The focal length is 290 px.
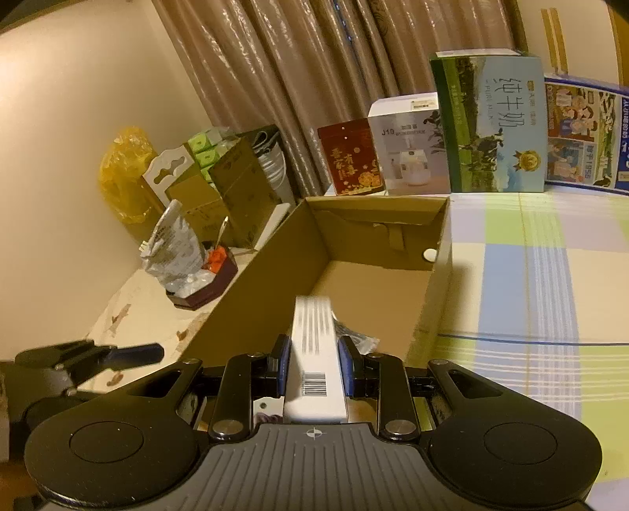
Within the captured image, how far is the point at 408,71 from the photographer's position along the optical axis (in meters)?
1.081

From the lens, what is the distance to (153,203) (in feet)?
4.095

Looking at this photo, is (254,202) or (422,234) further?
(254,202)

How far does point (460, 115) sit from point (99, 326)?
1672mm

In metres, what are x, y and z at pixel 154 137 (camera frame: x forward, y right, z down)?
(1.473, -0.967, -0.823)

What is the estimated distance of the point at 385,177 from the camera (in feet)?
1.871

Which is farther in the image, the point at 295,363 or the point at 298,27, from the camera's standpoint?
the point at 298,27

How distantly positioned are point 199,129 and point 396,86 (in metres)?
1.327

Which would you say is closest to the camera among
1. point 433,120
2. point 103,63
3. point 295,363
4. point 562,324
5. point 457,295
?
point 295,363

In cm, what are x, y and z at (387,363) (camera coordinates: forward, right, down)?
(8.8, 2.3, 2.9)

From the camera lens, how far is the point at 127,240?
4.627 ft

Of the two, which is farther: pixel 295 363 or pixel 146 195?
pixel 146 195

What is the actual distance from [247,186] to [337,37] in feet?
2.792

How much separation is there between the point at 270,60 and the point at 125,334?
1523 mm

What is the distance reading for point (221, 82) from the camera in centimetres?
148.3

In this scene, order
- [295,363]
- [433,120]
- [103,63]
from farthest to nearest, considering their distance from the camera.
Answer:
1. [103,63]
2. [433,120]
3. [295,363]

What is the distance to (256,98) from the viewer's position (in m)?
1.474

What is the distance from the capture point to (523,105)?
1.133 feet

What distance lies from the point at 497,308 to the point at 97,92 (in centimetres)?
191.3

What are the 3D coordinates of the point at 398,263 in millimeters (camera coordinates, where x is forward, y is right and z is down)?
(437, 129, -14)

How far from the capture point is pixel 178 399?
6.6 centimetres

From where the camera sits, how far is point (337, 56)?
1156 millimetres

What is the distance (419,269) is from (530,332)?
193 mm
